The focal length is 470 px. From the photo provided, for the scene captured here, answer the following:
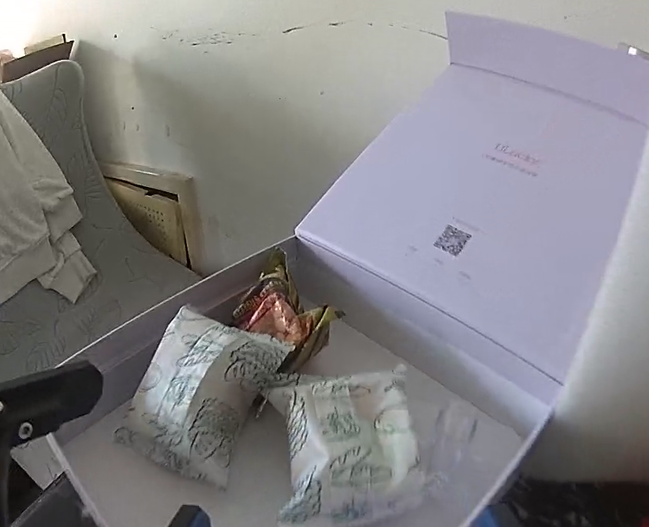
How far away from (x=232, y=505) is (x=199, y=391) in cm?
6.6

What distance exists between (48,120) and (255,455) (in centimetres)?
79.9

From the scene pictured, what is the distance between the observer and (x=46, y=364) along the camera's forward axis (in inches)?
26.35

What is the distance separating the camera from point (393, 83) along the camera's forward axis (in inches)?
21.53

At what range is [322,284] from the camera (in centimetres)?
35.6

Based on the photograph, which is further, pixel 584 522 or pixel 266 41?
pixel 266 41

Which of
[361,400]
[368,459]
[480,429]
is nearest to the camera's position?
[368,459]

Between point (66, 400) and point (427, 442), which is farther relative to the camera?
point (427, 442)

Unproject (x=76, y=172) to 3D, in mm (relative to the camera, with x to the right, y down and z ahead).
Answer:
(-465, -199, 808)

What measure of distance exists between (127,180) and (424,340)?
860mm

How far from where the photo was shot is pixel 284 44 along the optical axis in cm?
60.9

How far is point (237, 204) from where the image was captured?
81.2cm

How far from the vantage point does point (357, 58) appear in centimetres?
55.9

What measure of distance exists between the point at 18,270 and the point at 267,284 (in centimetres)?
62.1

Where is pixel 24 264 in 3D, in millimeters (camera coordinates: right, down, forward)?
(-513, -30, 704)

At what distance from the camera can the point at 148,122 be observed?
856 millimetres

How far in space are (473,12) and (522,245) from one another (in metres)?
0.317

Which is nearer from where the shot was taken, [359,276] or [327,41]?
[359,276]

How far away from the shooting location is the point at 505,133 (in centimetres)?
33.5

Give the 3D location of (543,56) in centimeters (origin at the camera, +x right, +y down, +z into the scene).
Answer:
(17.0, -18.0, 33.2)

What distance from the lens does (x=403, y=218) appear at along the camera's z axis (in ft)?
1.068

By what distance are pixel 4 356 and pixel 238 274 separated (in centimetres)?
57.5

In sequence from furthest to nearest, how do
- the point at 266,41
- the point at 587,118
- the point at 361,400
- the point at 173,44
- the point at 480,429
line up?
the point at 173,44 → the point at 266,41 → the point at 587,118 → the point at 480,429 → the point at 361,400
